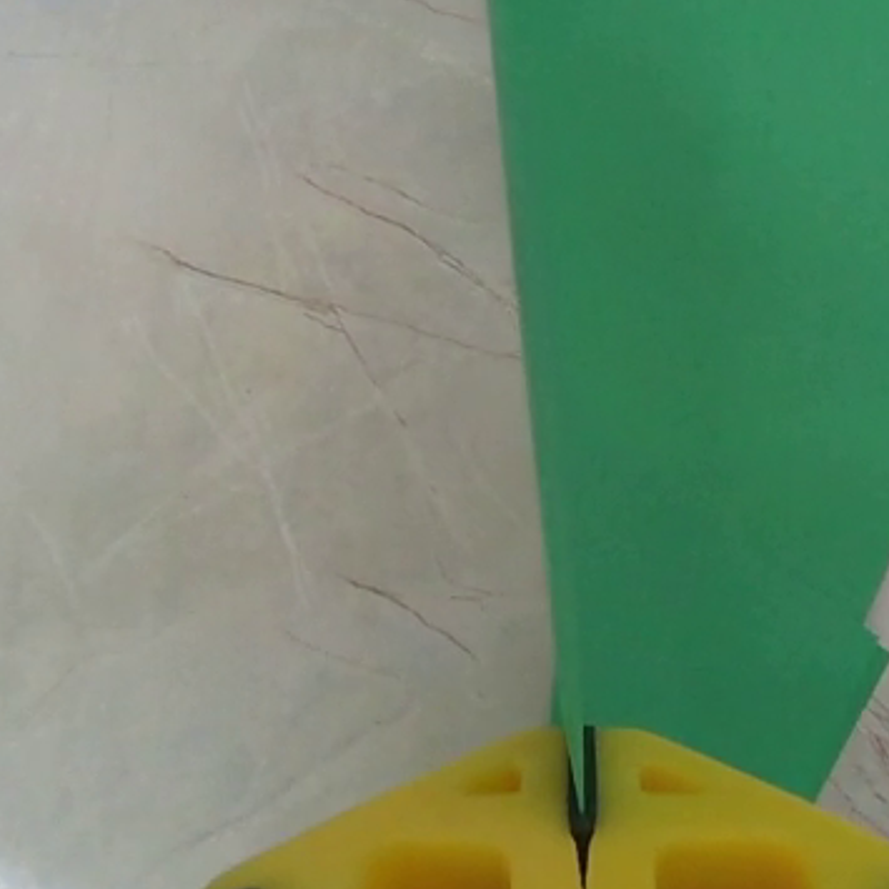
**Relative to where the hand is now, is the paper at <782, 236> left or right?**
For the paper at <782, 236>, it's right.

**What's the camera's distance to the paper at <782, 236>? (in m)**
Roughly 0.134 m from the viewpoint.

**Relative to the claw's center line in the wrist camera, how far up or down is the paper at <782, 236>? (in m)**
That's 0.035 m up, gripper frame.

